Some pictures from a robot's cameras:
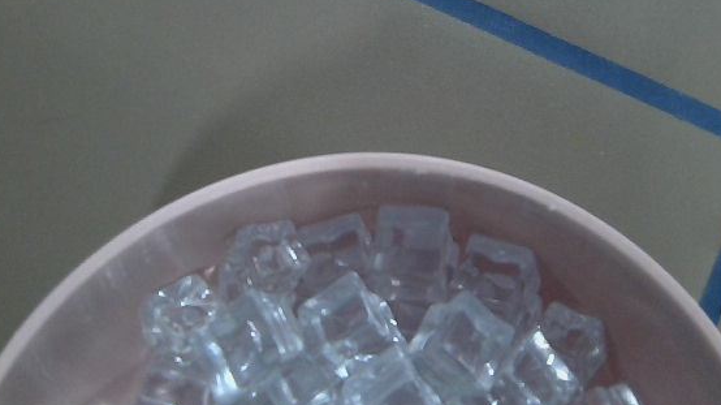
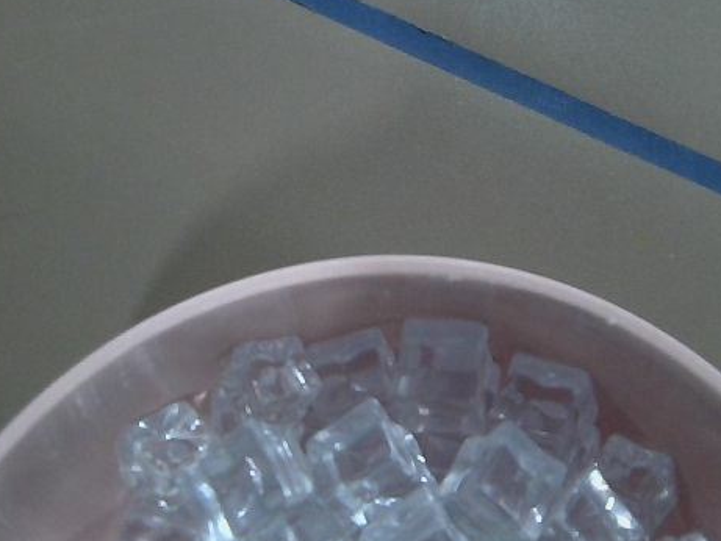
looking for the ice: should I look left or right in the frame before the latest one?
Right
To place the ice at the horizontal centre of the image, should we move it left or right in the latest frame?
Left
